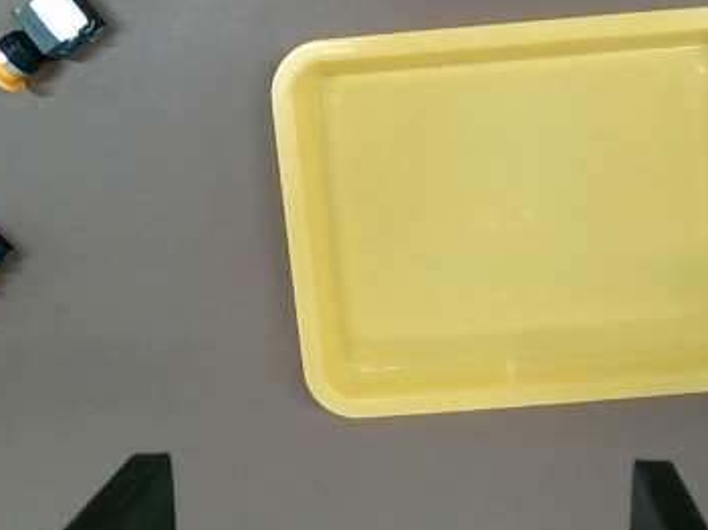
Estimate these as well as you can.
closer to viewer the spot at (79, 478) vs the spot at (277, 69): the spot at (277, 69)
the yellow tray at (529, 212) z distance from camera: 544 mm
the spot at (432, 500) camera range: 606 mm
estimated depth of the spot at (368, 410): 565 mm
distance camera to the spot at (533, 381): 551 mm
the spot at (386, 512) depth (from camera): 614 mm
